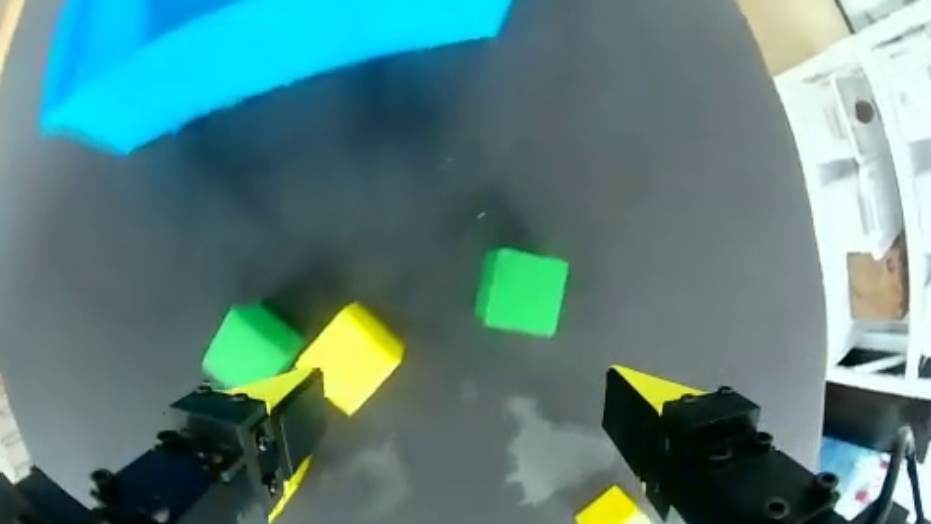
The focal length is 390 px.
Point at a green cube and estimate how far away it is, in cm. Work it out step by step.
Position in the image: (523, 291)
Edges: (513, 331), (530, 252)
Span in the image = √((530 − 513)² + (331 − 252)²) = 81 px
Actual span ≈ 3.1 cm
Distance = focal length × actual span ÷ span in the image = 390 × 3.1 ÷ 81 = 14.9 cm
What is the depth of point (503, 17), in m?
0.17
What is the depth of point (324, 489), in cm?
15.1
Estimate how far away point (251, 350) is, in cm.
12.8
